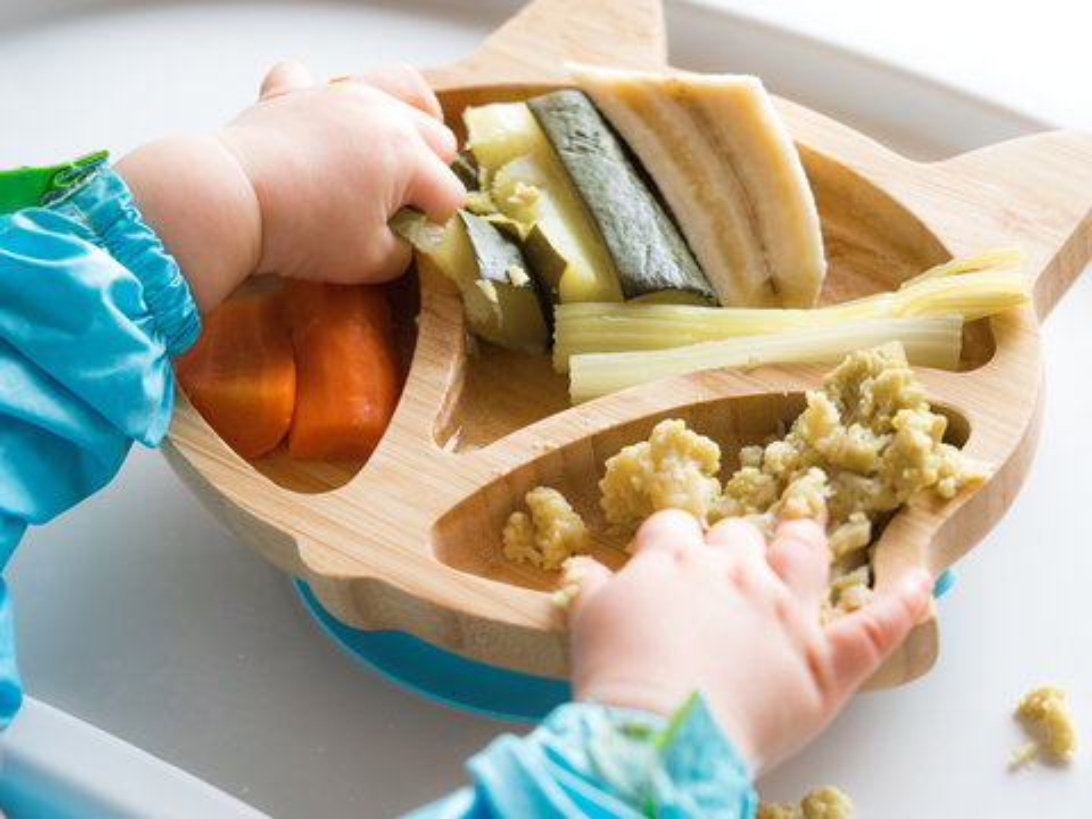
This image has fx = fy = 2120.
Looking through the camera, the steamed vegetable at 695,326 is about 49.5 centimetres away.
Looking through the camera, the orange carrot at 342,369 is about 49.4 centimetres away.
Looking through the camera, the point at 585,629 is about 41.6 centimetres away.
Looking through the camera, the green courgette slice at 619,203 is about 50.5 centimetres away.
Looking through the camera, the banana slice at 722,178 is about 51.1 centimetres away.
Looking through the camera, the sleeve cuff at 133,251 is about 45.3 centimetres away.
